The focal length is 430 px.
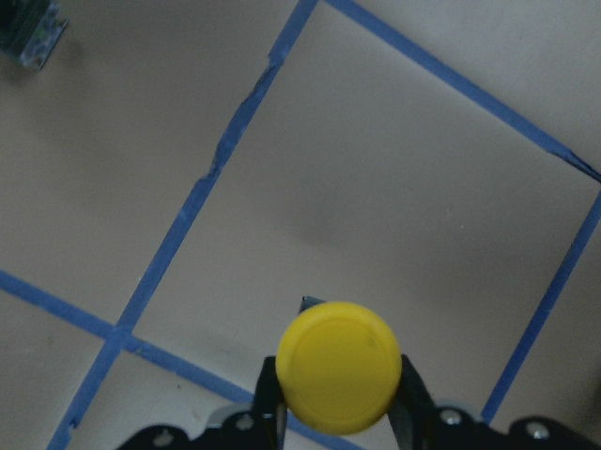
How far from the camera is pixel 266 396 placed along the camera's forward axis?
0.419 feet

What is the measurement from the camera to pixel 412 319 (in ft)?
0.93

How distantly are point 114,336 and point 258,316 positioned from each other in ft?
0.28

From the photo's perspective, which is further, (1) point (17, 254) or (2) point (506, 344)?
(2) point (506, 344)

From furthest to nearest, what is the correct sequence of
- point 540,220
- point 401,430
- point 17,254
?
point 540,220 → point 17,254 → point 401,430

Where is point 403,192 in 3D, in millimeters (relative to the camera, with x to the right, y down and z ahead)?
(62, -19, 277)

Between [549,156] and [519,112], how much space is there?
37 mm

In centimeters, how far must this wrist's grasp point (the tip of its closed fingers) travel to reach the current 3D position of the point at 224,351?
12.4

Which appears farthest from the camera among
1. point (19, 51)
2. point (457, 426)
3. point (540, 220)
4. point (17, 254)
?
point (540, 220)

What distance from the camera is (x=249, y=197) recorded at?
263 mm

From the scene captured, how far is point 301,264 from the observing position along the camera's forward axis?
0.27 m

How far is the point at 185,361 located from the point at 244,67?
0.18 metres

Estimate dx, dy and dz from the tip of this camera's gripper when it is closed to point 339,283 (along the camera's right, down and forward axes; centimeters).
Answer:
(1.0, -2.1, 11.5)

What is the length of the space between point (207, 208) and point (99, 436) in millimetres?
151

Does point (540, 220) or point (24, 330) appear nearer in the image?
point (24, 330)

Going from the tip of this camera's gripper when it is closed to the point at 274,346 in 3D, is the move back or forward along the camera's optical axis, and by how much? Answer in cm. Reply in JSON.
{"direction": "forward", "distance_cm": 11.1}

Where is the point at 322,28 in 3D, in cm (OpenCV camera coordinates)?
(1.0, -11.8, 26.3)

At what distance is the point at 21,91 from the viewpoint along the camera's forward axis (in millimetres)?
240

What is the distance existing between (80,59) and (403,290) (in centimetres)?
23.7

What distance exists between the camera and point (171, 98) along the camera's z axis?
253mm

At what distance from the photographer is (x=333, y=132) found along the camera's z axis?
268mm

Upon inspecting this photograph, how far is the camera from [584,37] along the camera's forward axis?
288 millimetres

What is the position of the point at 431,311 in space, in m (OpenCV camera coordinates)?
(0.082, 0.059, 0.285)

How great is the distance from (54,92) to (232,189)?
11.2 centimetres

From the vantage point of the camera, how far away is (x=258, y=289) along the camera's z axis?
267 mm

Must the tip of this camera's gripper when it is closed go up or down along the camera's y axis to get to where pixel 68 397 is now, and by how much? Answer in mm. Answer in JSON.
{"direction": "down", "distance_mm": 43}

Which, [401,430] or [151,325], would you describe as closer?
[401,430]
